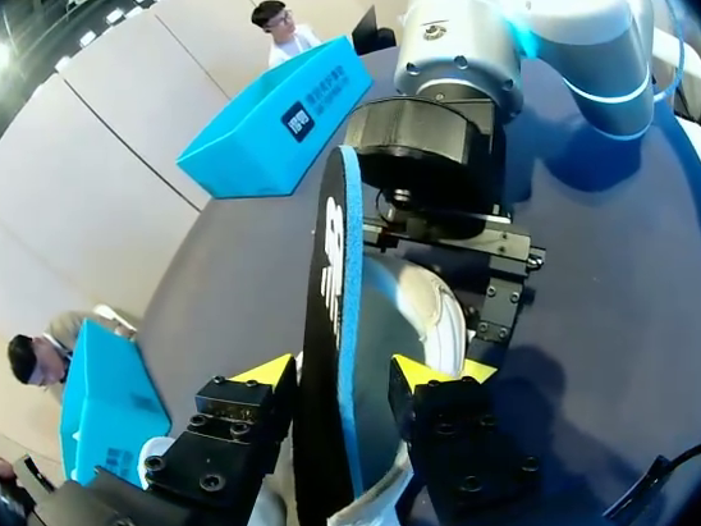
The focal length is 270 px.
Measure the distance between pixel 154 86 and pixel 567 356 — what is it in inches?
80.99

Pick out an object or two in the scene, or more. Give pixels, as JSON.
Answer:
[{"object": "insole", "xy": [320, 314]}]

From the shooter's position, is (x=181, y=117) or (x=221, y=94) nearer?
(x=181, y=117)

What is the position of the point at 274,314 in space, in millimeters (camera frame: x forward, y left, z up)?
(301, 88, -60)

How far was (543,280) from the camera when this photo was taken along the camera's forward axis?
180 millimetres

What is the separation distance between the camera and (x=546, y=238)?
193 millimetres

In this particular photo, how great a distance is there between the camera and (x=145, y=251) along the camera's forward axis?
49.62 inches

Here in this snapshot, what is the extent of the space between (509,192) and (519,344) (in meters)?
0.152

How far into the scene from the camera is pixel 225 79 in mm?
1511

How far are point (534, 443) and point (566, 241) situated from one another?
0.167 meters

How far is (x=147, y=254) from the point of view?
1275 millimetres

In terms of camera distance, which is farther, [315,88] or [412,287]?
[315,88]

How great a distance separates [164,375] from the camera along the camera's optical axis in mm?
348

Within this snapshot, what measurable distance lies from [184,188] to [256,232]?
1.422 metres

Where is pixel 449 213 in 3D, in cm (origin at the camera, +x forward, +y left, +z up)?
(14.5, -5.6, 2.8)

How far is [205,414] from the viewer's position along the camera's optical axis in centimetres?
7.1

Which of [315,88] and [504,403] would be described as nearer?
[504,403]

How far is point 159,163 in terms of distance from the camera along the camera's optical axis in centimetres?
125.6
